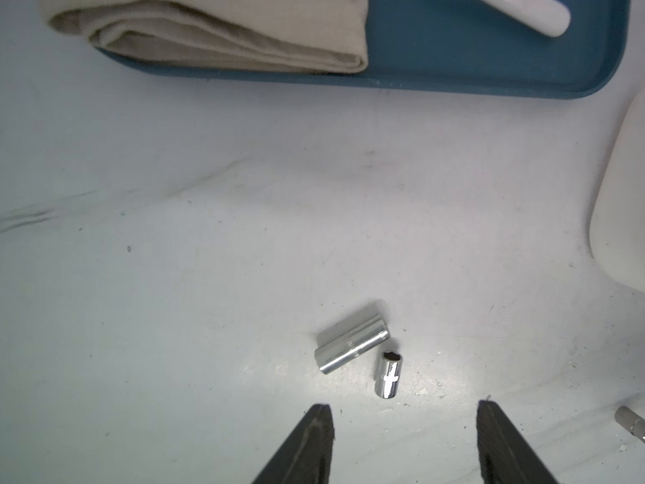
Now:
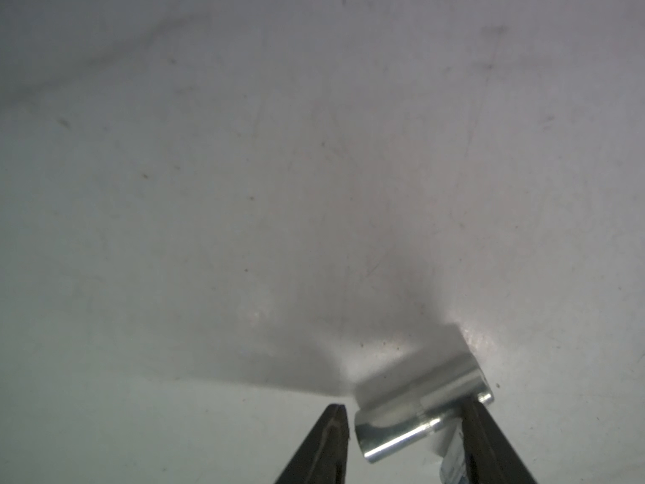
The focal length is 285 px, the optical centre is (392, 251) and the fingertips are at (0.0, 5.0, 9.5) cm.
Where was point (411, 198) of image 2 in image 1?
[341, 225]
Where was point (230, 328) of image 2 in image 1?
[253, 296]
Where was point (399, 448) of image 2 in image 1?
[340, 364]
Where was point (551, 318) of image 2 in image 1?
[426, 285]
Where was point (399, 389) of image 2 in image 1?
[340, 334]
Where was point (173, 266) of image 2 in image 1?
[227, 263]
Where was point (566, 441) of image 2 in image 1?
[459, 372]
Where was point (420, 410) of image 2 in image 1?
[350, 343]
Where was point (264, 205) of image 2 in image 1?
[272, 231]
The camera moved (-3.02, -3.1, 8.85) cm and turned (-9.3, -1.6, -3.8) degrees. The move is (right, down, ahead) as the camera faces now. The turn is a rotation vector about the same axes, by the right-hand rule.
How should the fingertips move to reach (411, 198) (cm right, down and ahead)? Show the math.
Same point in image 1: (341, 225)
Lens distortion: small
Corrected for the turn = (341, 225) rotated by (9.3, 1.6, 3.8) degrees = (351, 174)
Parallax in x = 351 − 411 = -60 px
Pixels from centre = 351 − 392 = -41 px
Depth = (focal length × move right − pixels from centre × move ahead) / parallax = (285 × (-3.02) − (-41) × 8.85) / (-60) = (-860.7 − (-362.85)) / (-60) = -497.85 / (-60) = 8.3 cm
Right of the camera ≈ 0.6 cm
Down from the camera ≈ -1.4 cm
From the fingertips = (right, down, depth) − fingertips = (0.6, -1.4, 8.3) − (0.0, 5.0, 9.5) = (0.6, -6.4, -1.2) cm
Between the fingers? no
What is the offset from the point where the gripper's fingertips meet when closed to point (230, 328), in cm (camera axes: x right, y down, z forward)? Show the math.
Same point in image 1: (253, 296)
Lens distortion: small
Corrected for the turn = (253, 296) rotated by (9.3, 1.6, 3.8) degrees = (263, 240)
Parallax in y = 240 − 328 = -88 px
Pixels from centre = 240 − 251 = -11 px
Depth = (focal length × move down − pixels from centre × move ahead) / parallax = (285 × (-3.1) − (-11) × 8.85) / (-88) = (-883.5 − (-97.35)) / (-88) = -786.15 / (-88) = 8.9 cm
Right of the camera = (x − centre x) × depth / focal length = (230 − 392) × 8.9 / 285 = -5.1 cm
Down from the camera = (y − centre y) × depth / focal length = (328 − 251) × 8.9 / 285 = 2.4 cm
From the fingertips = (right, down, depth) − fingertips = (-5.1, 2.4, 8.9) − (0.0, 5.0, 9.5) = (-5.1, -2.6, -0.6) cm
Between the fingers? no
